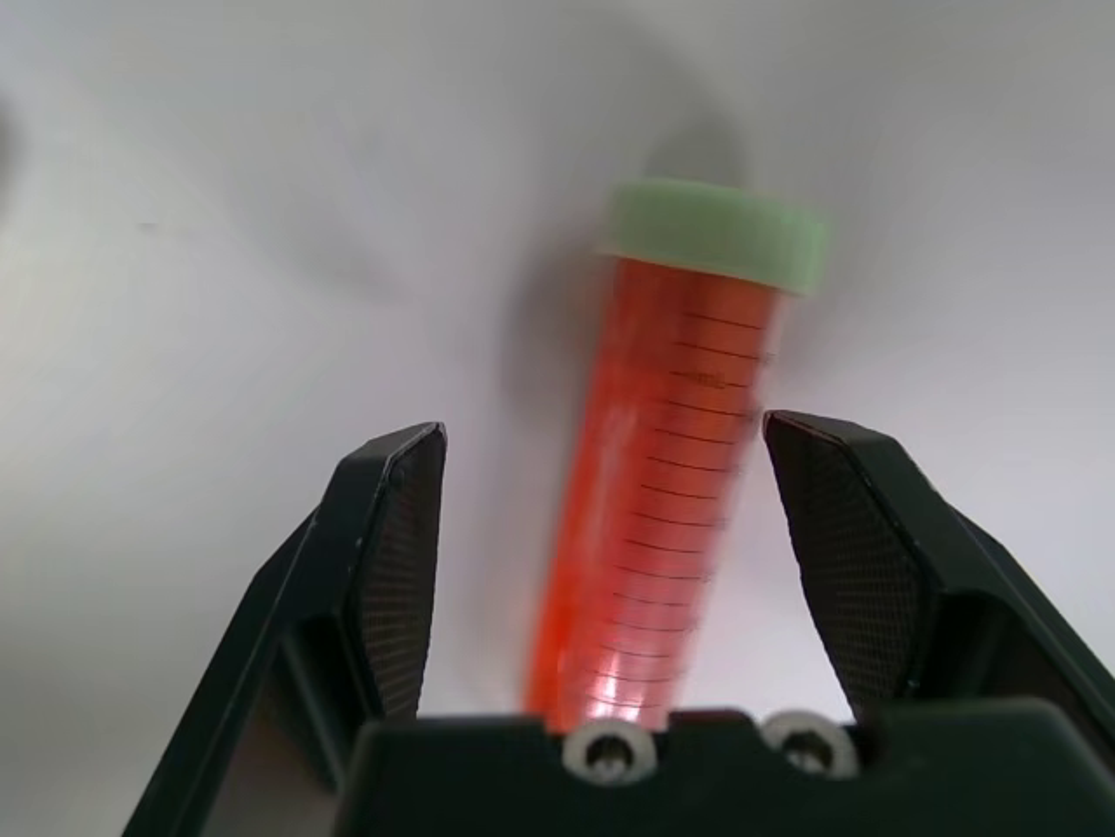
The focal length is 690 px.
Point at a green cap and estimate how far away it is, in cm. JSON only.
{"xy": [722, 231], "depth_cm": 9.5}
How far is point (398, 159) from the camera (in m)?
0.12
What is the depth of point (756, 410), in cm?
11.1
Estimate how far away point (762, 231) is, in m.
0.10
